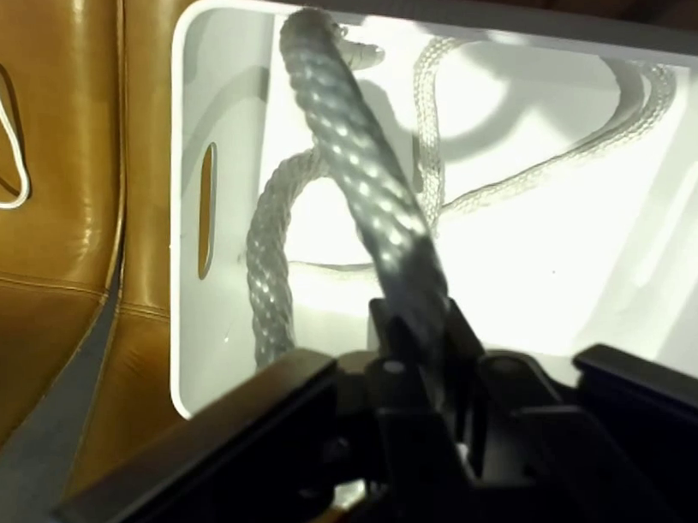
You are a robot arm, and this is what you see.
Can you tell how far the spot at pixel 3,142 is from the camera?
0.499 metres

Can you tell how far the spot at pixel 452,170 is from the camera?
0.475 metres

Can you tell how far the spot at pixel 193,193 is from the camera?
0.371 metres

